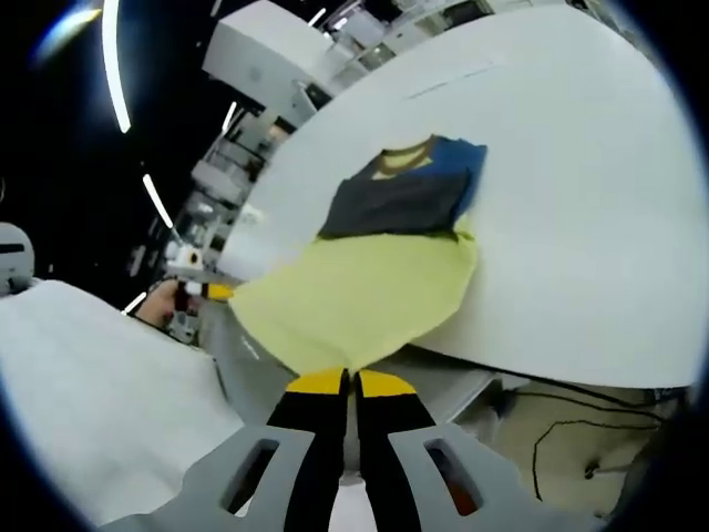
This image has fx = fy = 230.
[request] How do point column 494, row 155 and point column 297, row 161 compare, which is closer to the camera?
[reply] point column 494, row 155
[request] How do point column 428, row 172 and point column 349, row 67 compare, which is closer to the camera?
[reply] point column 428, row 172
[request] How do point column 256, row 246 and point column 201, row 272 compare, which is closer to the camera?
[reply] point column 201, row 272
